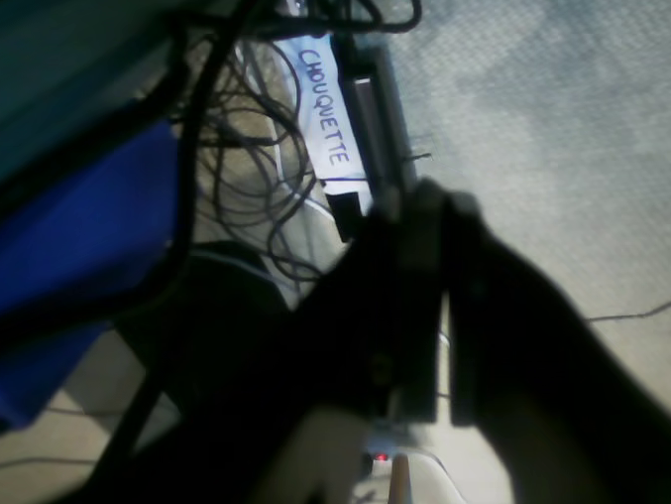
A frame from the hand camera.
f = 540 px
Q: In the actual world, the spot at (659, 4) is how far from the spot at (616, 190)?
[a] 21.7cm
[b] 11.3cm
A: [a] 21.7cm
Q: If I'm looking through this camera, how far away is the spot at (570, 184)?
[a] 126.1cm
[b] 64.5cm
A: [b] 64.5cm
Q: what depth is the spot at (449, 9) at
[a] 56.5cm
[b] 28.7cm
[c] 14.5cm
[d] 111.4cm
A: [a] 56.5cm
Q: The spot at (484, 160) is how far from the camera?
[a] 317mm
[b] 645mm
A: [b] 645mm
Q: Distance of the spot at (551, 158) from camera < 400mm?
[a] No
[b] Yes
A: [a] No
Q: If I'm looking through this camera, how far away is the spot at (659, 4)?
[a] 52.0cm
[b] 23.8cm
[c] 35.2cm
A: [a] 52.0cm
